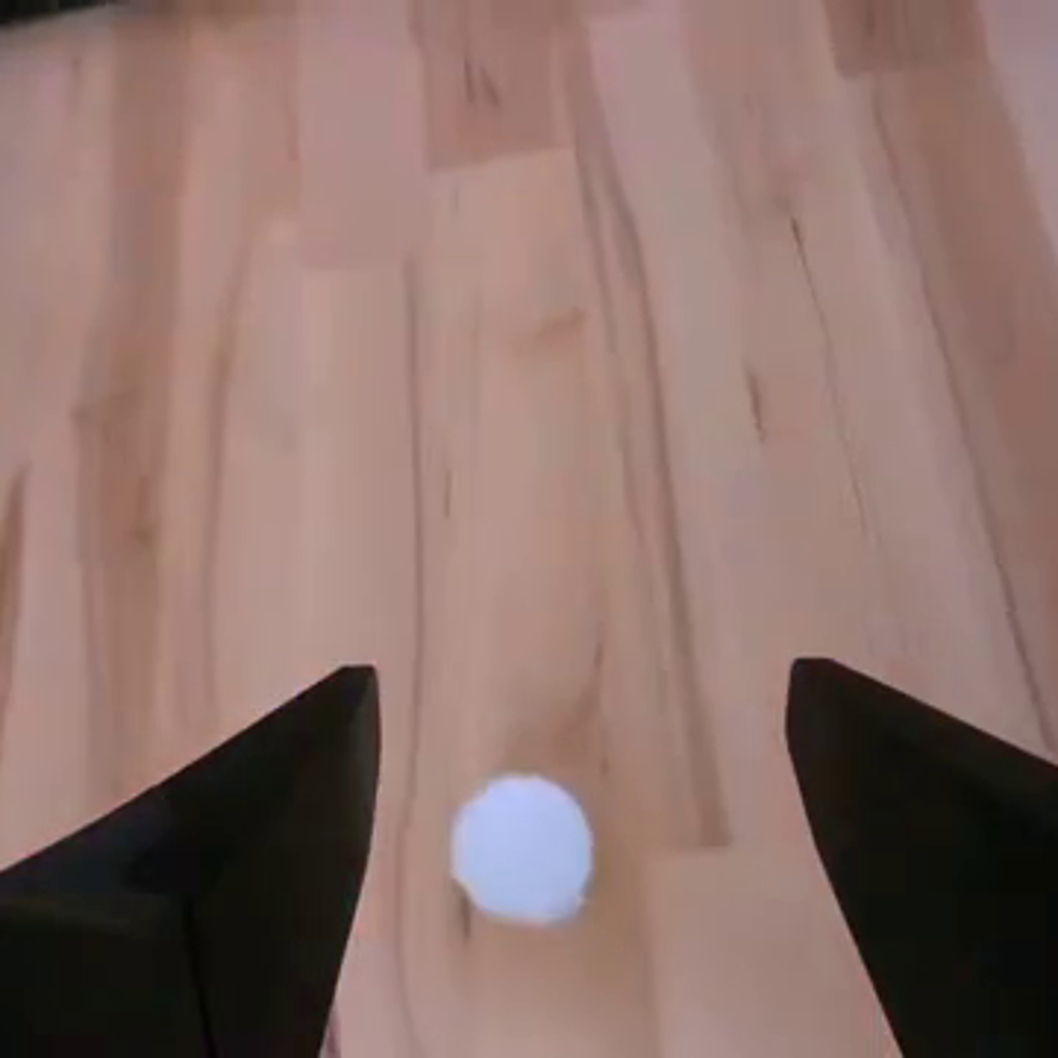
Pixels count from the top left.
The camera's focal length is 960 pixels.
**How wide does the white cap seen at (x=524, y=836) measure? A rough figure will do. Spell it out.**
three centimetres

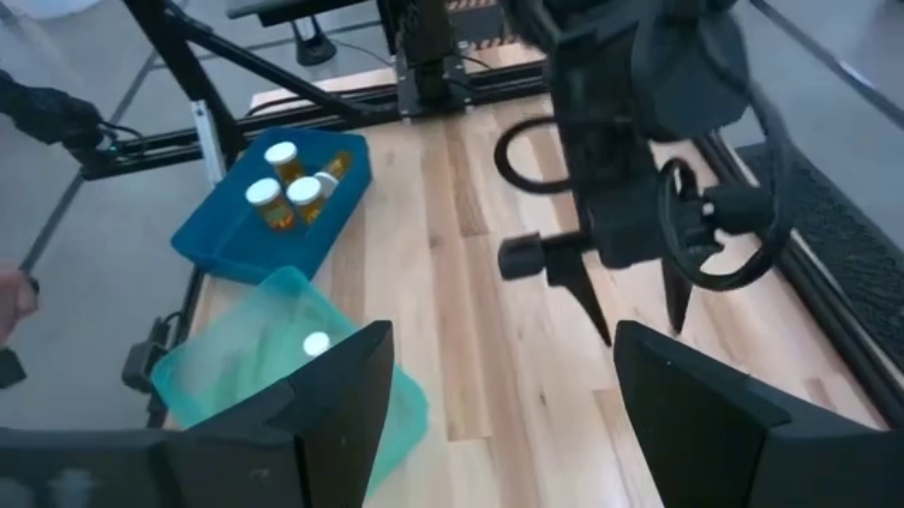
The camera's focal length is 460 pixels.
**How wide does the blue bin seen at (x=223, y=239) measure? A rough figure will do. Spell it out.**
twenty-seven centimetres

